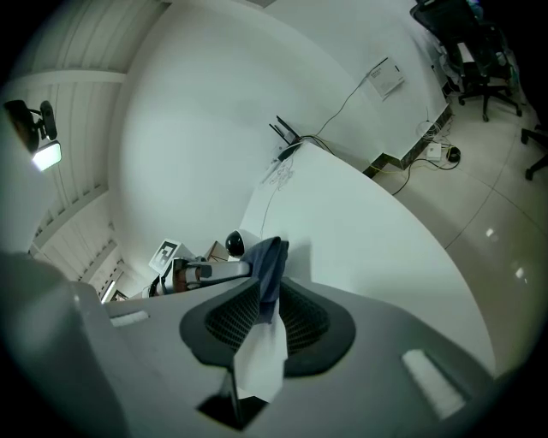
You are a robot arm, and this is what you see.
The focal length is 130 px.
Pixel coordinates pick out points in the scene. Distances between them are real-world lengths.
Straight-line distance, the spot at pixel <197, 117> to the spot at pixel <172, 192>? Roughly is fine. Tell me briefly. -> Just about 0.83 m.
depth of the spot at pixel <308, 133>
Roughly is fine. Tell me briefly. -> Roughly 0.90 m from the viewpoint.
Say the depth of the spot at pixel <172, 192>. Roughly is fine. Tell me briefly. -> Roughly 1.20 m from the viewpoint.
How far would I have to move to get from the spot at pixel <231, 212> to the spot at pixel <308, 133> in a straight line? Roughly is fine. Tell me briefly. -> Straight line: 1.05 m.
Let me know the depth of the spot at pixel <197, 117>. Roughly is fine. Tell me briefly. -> The depth is 0.83 m.
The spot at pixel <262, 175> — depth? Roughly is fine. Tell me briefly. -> 1.12 m.
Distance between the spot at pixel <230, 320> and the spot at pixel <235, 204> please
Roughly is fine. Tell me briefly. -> About 1.29 m apart.
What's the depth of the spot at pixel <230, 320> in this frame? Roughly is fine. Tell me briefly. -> Looks like 0.07 m.
